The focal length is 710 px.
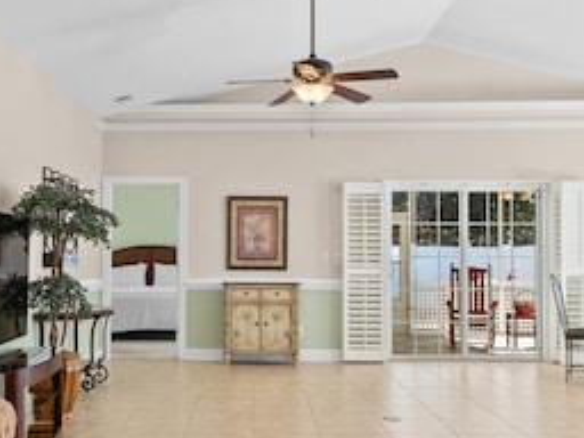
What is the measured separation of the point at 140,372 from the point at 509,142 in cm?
475

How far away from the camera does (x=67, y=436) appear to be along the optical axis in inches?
179

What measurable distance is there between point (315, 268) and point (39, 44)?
160 inches

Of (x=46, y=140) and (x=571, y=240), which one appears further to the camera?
(x=571, y=240)

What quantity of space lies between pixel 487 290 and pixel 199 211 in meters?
3.36

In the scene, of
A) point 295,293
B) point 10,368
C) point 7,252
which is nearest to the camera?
point 10,368

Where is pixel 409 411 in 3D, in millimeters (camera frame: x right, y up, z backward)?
(879, -1470, -5475)

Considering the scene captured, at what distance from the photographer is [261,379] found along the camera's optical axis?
6751 millimetres

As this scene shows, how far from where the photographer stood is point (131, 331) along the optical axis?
30.6 feet

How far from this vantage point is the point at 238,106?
7.93 metres

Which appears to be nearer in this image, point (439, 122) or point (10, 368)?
point (10, 368)

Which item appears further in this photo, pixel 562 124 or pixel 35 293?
pixel 562 124

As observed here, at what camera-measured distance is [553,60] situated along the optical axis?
7.84 metres

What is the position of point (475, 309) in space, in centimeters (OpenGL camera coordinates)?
(204, -102, -819)

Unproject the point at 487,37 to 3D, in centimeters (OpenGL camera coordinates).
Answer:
(201, 189, -764)

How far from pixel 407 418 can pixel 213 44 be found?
137 inches

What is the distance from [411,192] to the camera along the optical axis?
8.14 meters

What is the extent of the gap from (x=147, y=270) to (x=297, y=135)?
10.9 ft

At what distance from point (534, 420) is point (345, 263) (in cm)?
302

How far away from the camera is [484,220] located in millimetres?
8169

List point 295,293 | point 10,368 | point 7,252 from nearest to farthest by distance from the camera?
point 10,368
point 7,252
point 295,293

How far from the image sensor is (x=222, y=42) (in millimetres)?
6210

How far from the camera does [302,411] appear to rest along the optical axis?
5.41 metres
